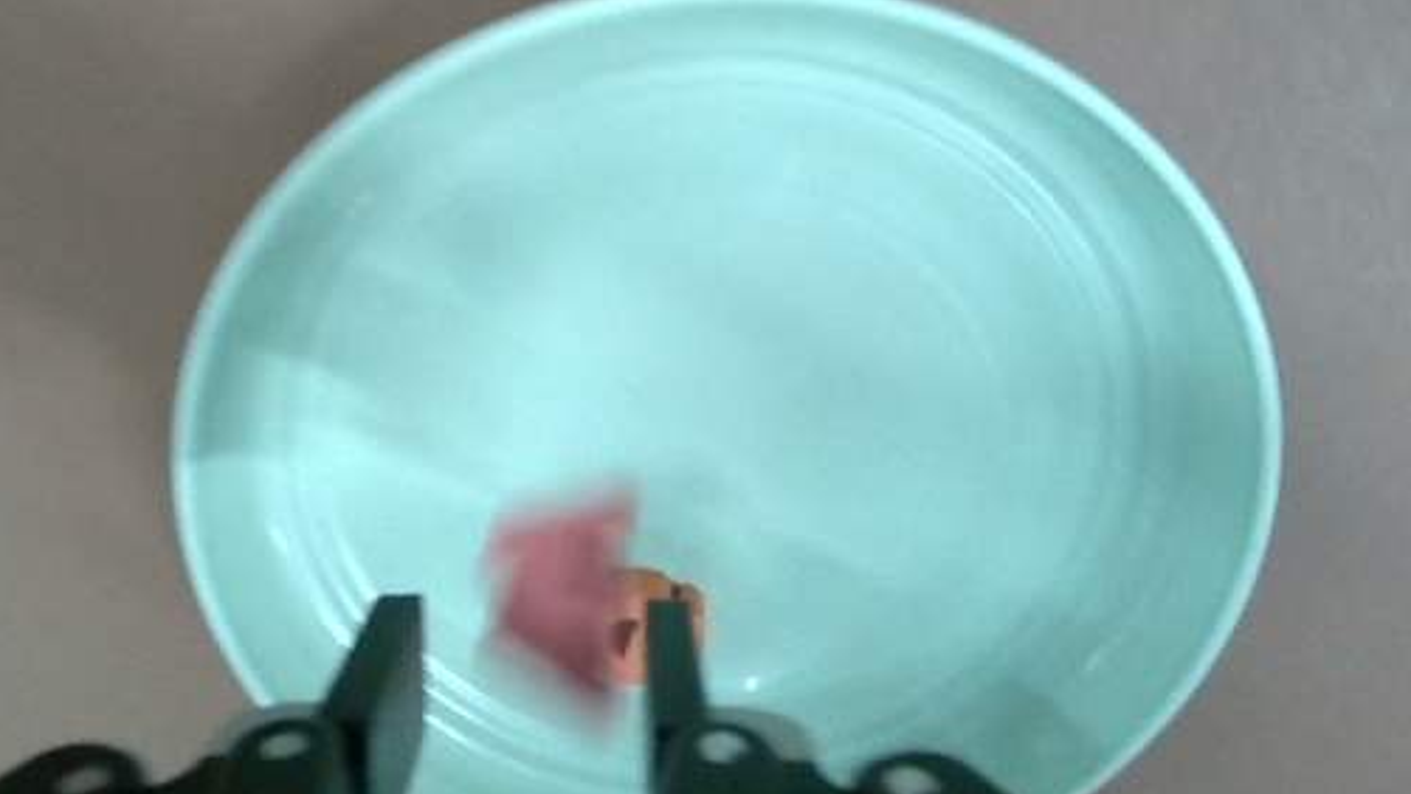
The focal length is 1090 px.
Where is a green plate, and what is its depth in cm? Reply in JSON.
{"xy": [801, 257], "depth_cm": 20.1}
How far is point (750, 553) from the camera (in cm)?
22.6
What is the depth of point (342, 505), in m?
0.22
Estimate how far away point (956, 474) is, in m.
0.22
